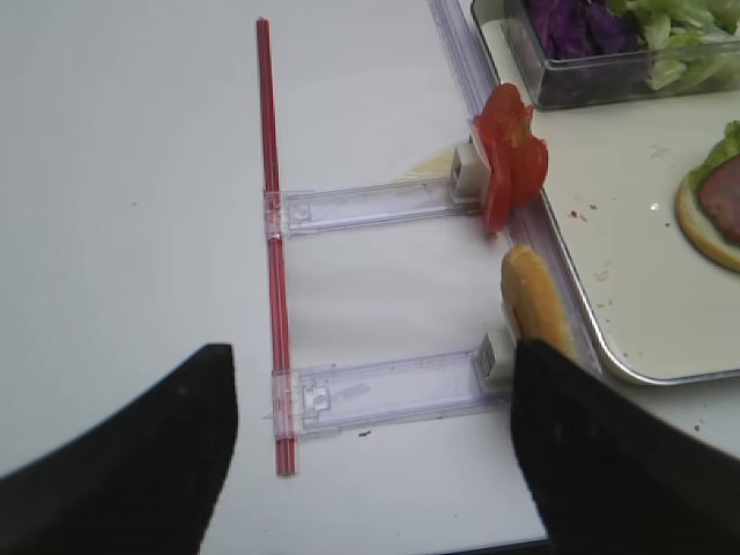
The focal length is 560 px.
1. In this image, is point (224, 397) over 5 cm away from the camera?
yes
2. In this image, is point (385, 148) over 27 cm away from the camera?
yes
3. In this image, is point (279, 302) over 60 cm away from the camera?
no
4. In this image, is point (650, 257) over 70 cm away from the camera?
no
5. In this image, is point (715, 224) over 80 cm away from the camera?
no
6. In this image, is point (423, 219) over 98 cm away from the camera?
no
7. Taking depth into account, what's the distance between point (715, 224) and point (468, 405) (cm)?
20 cm
